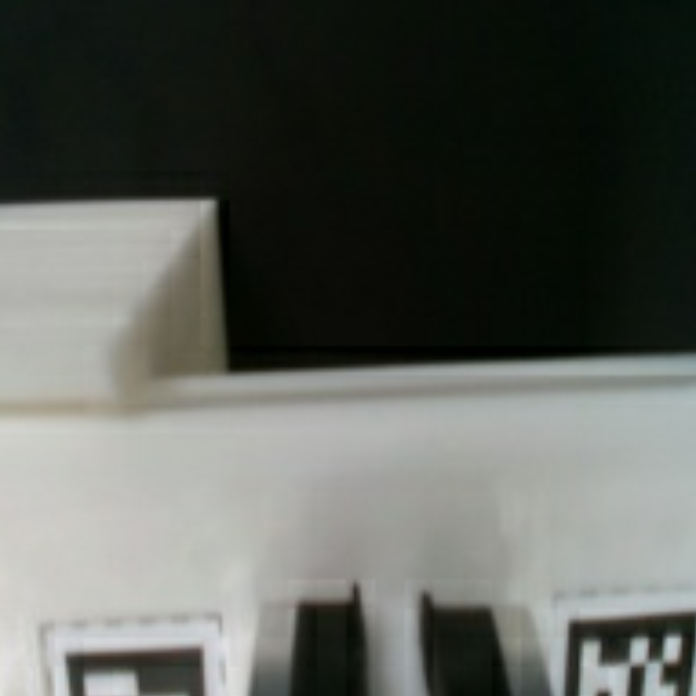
Estimate the distance between the camera and the point at x=348, y=118. Answer in centimetres. Digits only. Answer: 12.5
How far off is the point at x=249, y=20 from whoever took this picture (centimetres)? Digits only. Answer: 12.2
Tell me the distance between the camera and the point at x=592, y=154. Answer in centimetres. Digits only. Answer: 12.5
